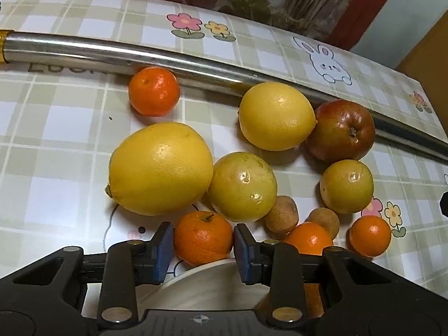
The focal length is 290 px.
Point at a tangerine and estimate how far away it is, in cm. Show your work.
Pixel: (204, 239)
Edge pixels: (201, 265), (204, 211)
Apparent size = √((204 − 201)² + (265 − 211)²) = 54 px
Actual size ≈ 3.1 cm
Distance = focal length × actual size / apparent size = 290 × 3.1 / 54 = 16.6 cm
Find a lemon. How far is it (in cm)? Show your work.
Pixel: (275, 116)
Edge pixels: (241, 100), (309, 134)
Apparent size = √((309 − 241)² + (134 − 100)²) = 76 px
Actual size ≈ 6.2 cm
Distance = focal length × actual size / apparent size = 290 × 6.2 / 76 = 23.7 cm
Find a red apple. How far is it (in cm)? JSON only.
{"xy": [343, 129], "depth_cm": 22.3}
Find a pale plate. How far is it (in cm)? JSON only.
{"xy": [208, 286], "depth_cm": 15.8}
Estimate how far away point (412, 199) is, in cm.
29.6
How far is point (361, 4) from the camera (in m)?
0.563
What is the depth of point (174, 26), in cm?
31.0
